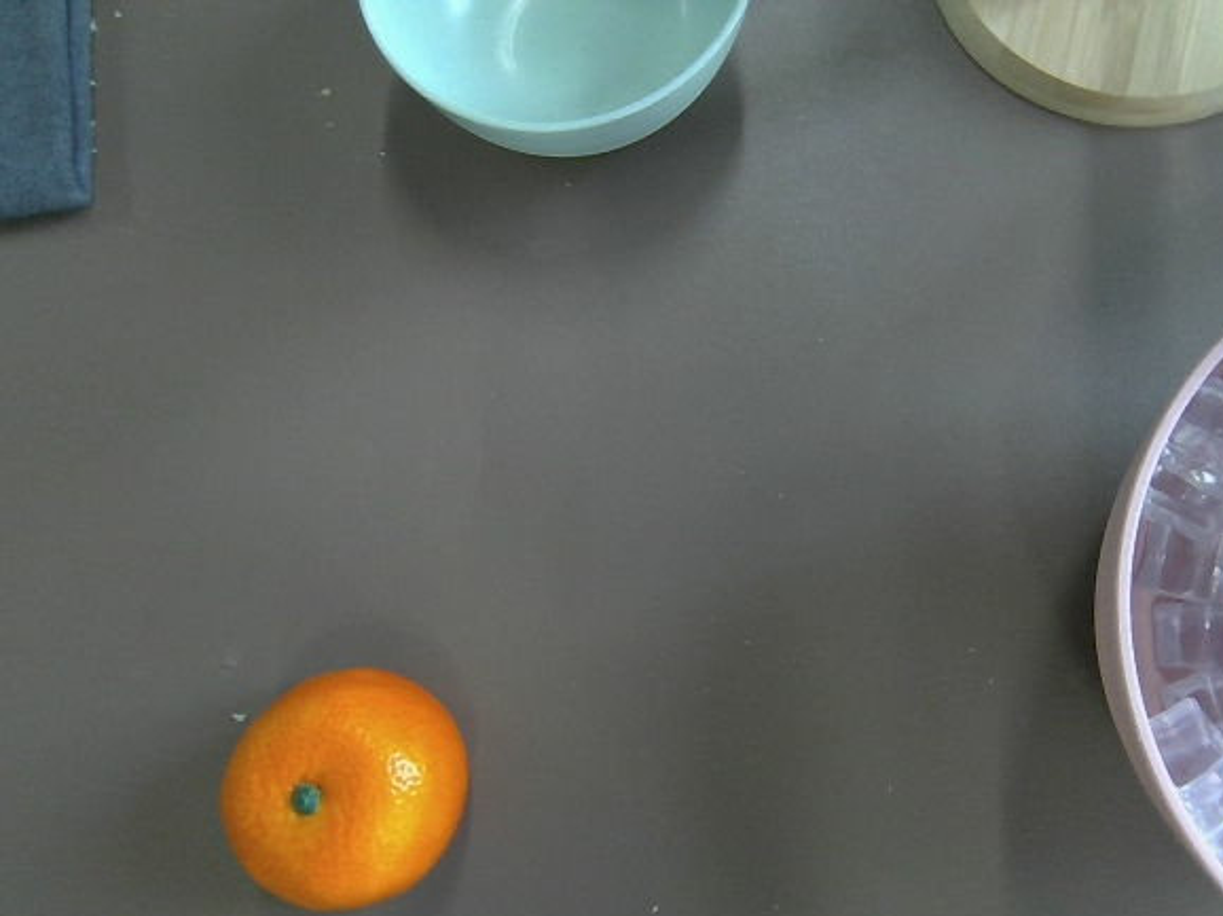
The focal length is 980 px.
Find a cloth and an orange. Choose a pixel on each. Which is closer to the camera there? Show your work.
Cloth: pixel (45, 32), depth: about 38.0 cm
Orange: pixel (345, 783), depth: about 28.7 cm
Compare the depths: 28.7 < 38.0
Closer: orange
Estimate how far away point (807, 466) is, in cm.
34.5
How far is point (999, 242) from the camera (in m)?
0.350
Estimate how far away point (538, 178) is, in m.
0.369
